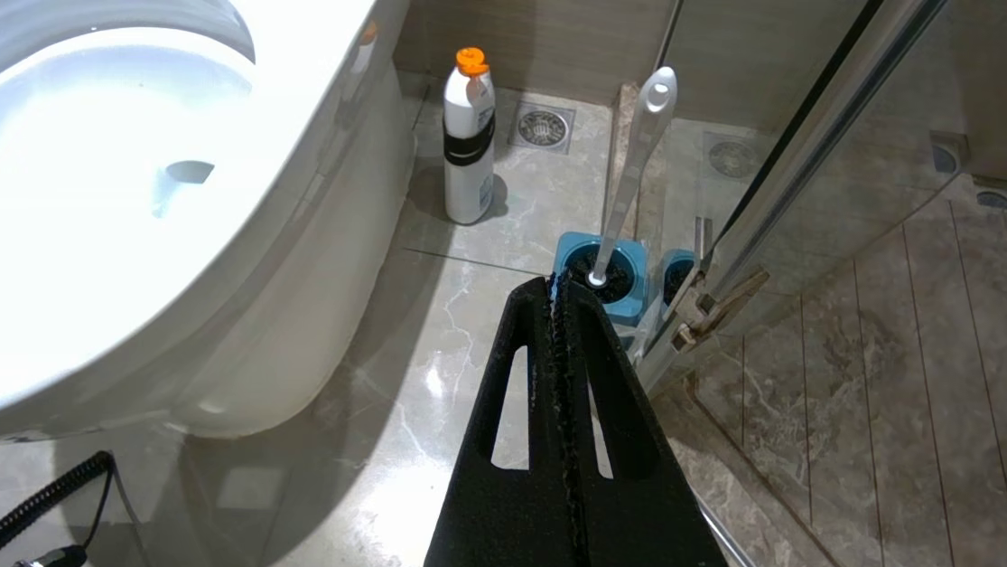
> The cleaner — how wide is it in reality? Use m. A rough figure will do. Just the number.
0.06
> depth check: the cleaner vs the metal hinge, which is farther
cleaner
